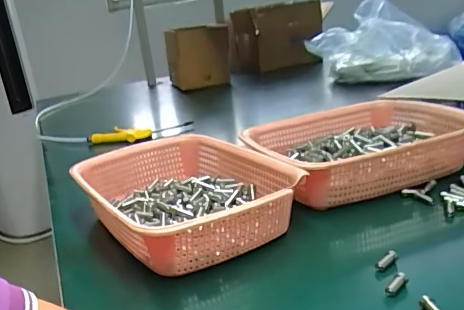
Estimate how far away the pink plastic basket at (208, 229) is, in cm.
57.1
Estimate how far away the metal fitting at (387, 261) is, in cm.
43.3
